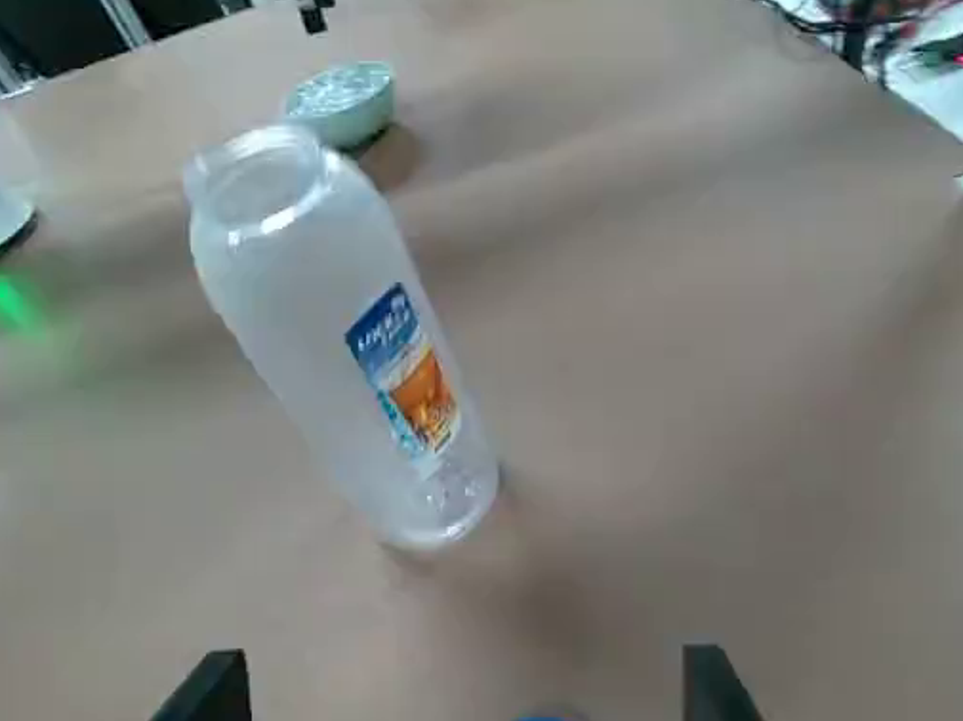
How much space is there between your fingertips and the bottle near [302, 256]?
0.194 m

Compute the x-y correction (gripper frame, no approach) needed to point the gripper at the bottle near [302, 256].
left: 0.077 m / up: 0.092 m

